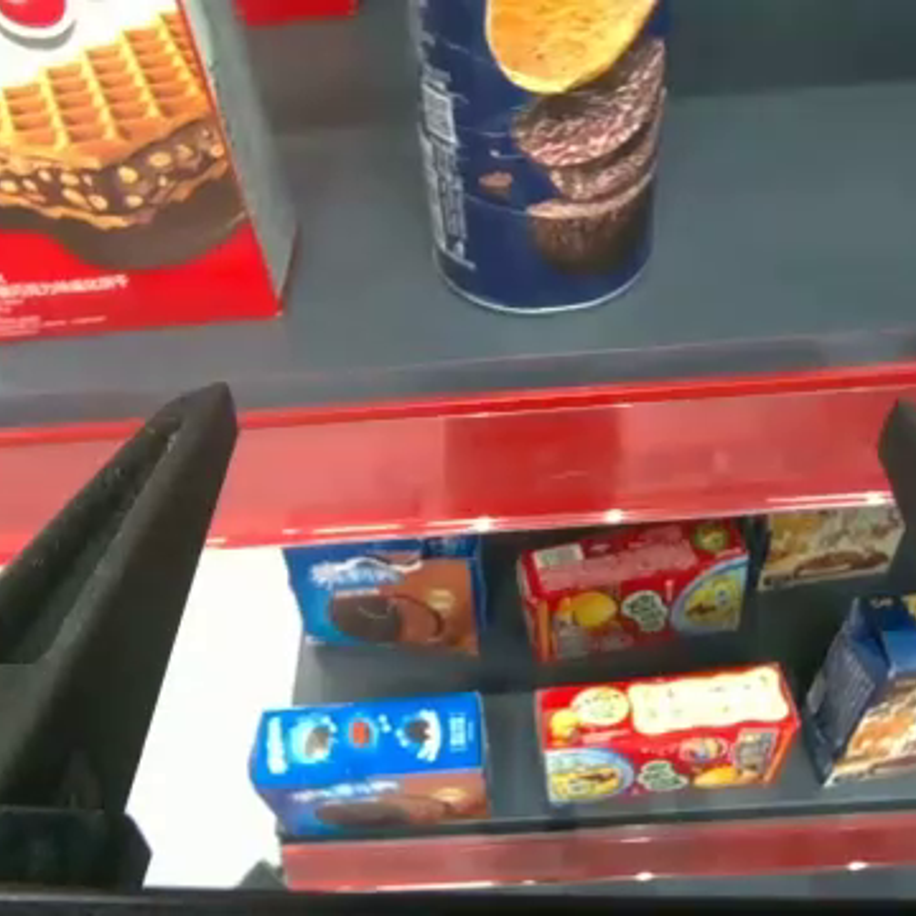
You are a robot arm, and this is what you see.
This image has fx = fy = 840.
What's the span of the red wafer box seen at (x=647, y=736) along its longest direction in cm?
14.4 cm
